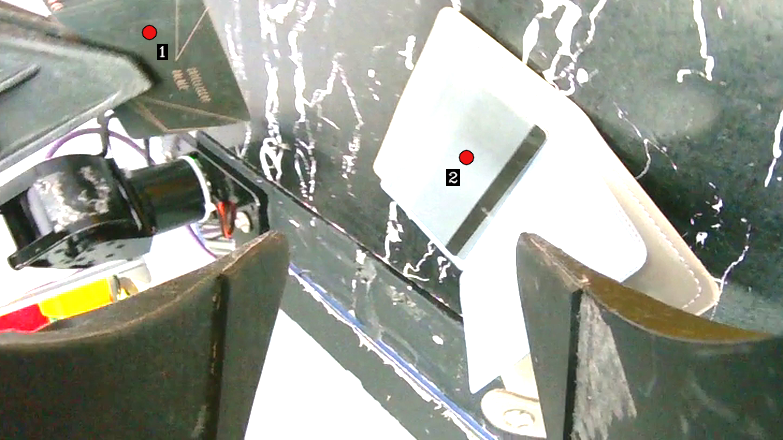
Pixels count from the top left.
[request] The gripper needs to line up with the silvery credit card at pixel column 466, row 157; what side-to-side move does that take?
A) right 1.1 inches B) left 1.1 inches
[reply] A
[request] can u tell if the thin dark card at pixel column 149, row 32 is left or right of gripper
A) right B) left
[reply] B
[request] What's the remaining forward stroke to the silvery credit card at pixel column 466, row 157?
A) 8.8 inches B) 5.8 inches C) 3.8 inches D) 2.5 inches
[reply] D
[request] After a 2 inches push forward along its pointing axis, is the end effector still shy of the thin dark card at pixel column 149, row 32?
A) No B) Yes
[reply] B
